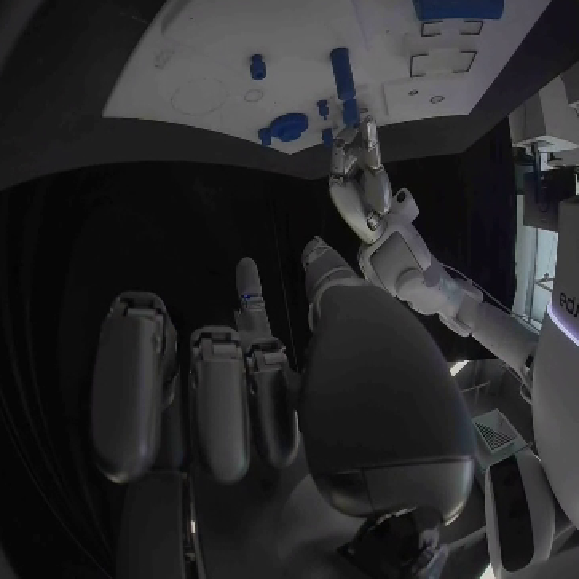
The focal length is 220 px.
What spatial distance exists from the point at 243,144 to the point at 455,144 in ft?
1.89

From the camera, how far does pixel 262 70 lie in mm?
143

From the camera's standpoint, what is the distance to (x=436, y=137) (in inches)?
16.42

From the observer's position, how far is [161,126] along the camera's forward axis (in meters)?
0.22

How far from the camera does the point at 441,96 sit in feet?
0.70

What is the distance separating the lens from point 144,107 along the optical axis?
0.17m

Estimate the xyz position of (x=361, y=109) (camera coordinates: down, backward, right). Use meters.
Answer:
(-0.221, -0.273, 0.105)

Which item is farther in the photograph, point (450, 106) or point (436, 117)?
point (436, 117)

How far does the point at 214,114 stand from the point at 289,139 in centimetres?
13.3

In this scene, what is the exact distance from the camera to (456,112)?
0.848ft

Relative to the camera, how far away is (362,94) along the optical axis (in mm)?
238

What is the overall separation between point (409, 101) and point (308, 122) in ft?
0.53

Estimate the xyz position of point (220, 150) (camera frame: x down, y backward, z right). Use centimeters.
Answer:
(-20.8, -36.0, -12.8)

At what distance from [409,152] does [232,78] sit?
1.945 ft

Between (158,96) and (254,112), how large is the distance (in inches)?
5.19

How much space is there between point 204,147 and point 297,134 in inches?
6.21

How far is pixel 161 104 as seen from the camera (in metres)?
0.17

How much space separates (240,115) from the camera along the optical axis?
0.835ft

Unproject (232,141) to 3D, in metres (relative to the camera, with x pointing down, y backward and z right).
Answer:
(-0.209, -0.338, -0.101)
